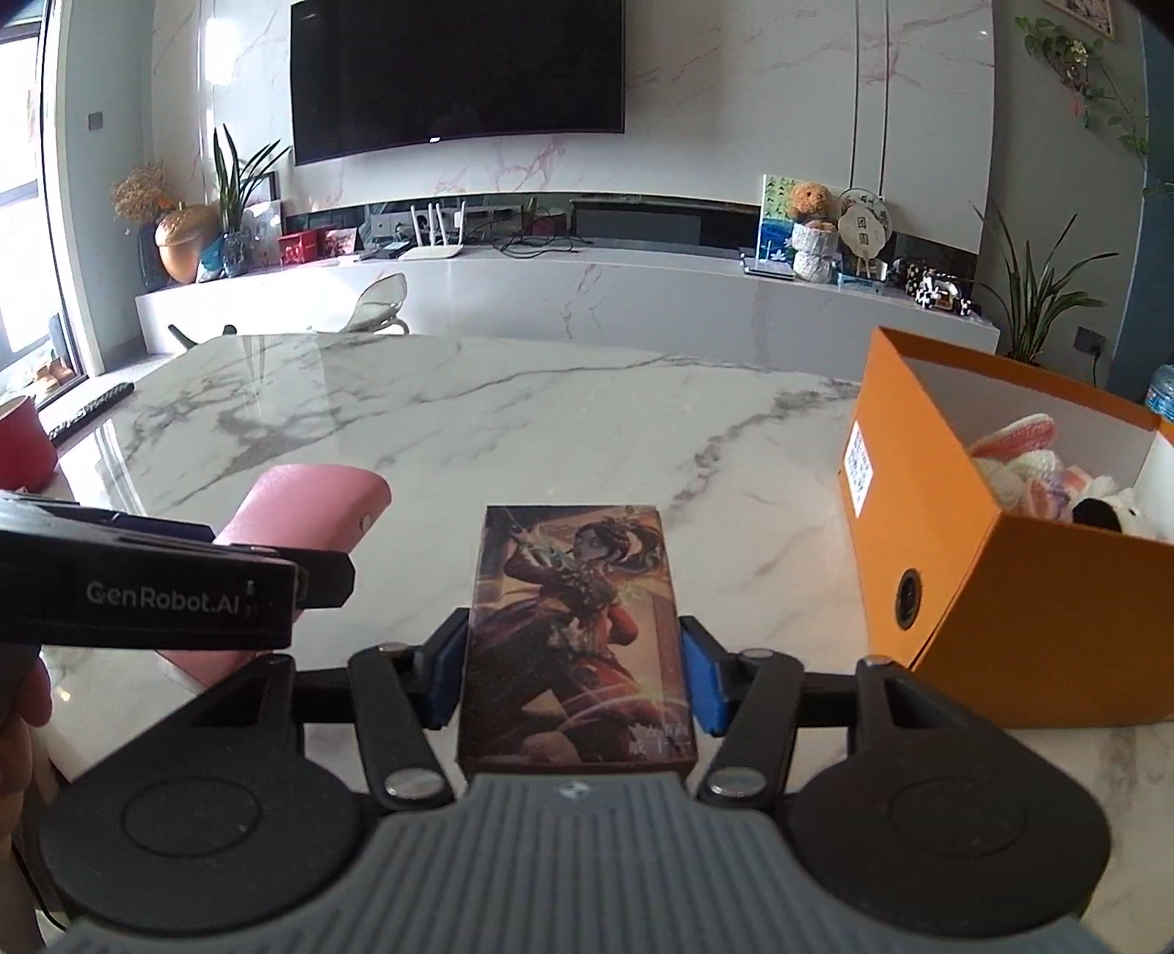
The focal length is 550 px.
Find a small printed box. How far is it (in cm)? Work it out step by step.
Position in the image: (577, 631)
Endpoints: (467, 641), (679, 640)
Size in the image = √((679 - 467)² + (641 - 640)²) = 212 px
Actual size ≈ 4.7 cm
Distance from the camera = focal length × actual size / size in the image = 550 × 4.7 / 212 = 12.2 cm
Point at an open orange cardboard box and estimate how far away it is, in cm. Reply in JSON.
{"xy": [1027, 602], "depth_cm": 14.8}
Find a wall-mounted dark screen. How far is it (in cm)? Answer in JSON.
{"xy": [456, 74], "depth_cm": 127.5}
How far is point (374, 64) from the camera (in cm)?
127.6
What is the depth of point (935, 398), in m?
0.306
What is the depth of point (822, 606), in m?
0.261
